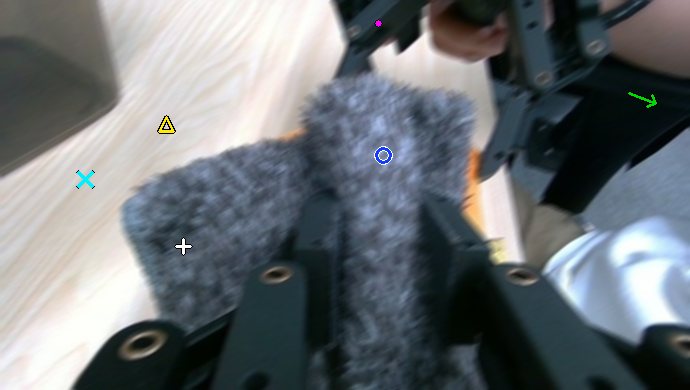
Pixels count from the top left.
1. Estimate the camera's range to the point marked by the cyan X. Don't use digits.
Twenty-one centimetres.
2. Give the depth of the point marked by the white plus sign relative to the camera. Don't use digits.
Eleven centimetres.
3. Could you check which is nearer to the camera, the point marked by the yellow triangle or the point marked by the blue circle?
The point marked by the blue circle.
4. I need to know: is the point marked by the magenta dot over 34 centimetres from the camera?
No.
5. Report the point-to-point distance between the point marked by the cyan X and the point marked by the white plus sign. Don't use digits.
Sixteen centimetres.
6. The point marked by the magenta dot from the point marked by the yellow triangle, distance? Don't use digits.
Seventeen centimetres.
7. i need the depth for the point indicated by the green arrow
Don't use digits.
Thirty-seven centimetres.
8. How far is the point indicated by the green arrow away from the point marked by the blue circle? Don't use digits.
Forty-two centimetres.
